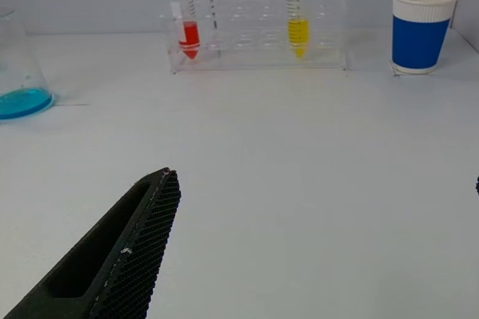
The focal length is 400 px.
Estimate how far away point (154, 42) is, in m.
0.628
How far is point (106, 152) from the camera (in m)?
0.388
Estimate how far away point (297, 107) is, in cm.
44.8
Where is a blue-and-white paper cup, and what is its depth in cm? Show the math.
Position in the image: (423, 3)
Endpoints: (393, 29), (446, 30)
Apparent span = sqrt((446 - 393)^2 + (30 - 29)^2) = 53 px
Real span: about 6.3 cm
Depth = focal length * real span / apparent span = 400 * 6.3 / 53 = 47.5 cm
